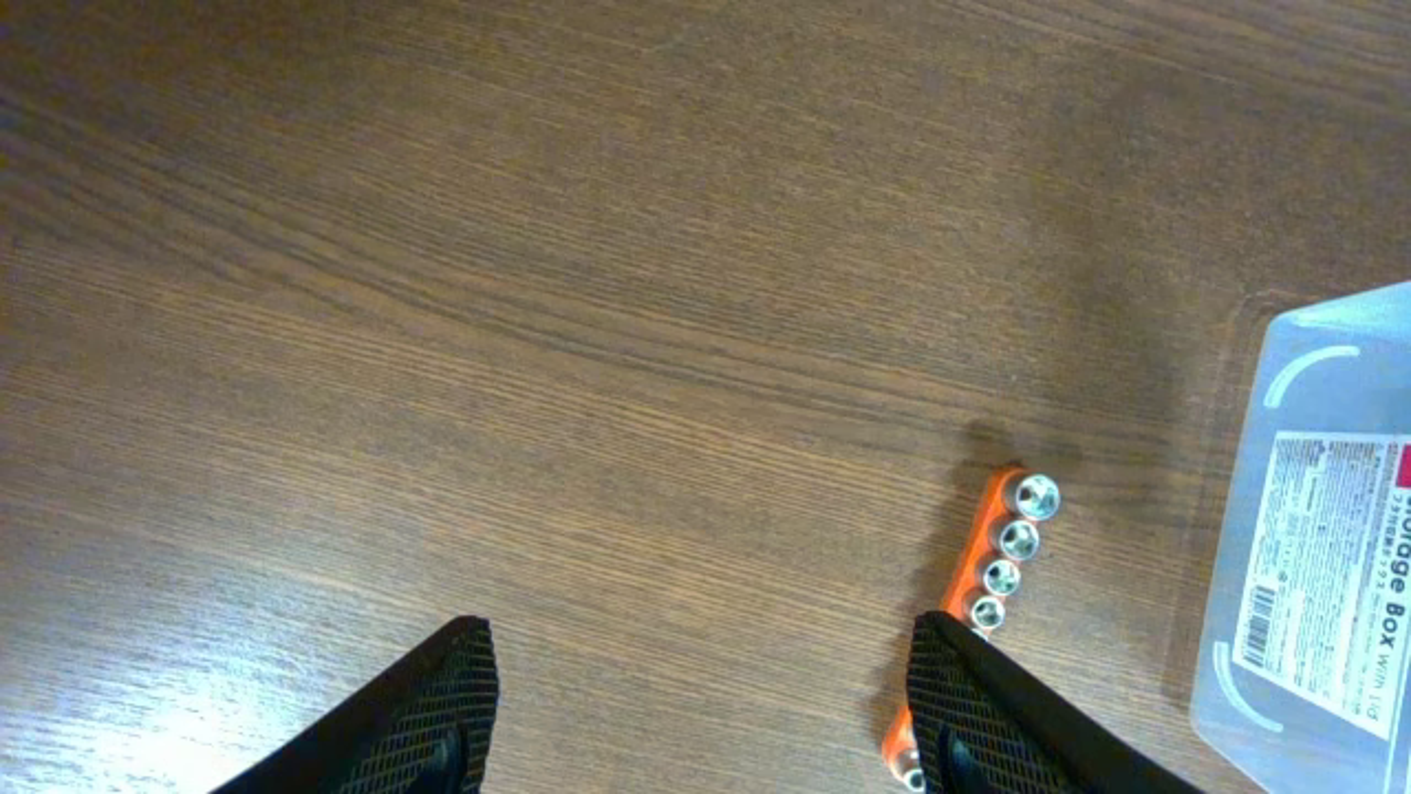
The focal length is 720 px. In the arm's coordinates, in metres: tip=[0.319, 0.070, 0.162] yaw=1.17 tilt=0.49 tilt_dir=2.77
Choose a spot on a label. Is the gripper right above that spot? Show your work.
Label: pixel (1326, 605)
Spot straight below the gripper: (709, 505)
Offset right in the image ≈ 0.173 m
Offset up in the image ≈ -0.018 m
Image right, in the arm's axes = (cos(yaw), sin(yaw)) = (cos(1.17), sin(1.17)) = (0.390, 0.921)
Image up, in the arm's axes = (-sin(yaw), cos(yaw)) = (-0.921, 0.390)
Move = offset right * image right + offset up * image up = 0.173 * (0.390, 0.921) + (-0.018) * (-0.921, 0.390) = (0.084, 0.152) m
Target = tip + move = (0.319, 0.070) + (0.084, 0.152) = (0.403, 0.222) m
Distance to move = sqrt(0.084^2 + 0.152^2) = 0.174 m
Lined up (within 0.02 m)? 0.174 >= 0.02, so no
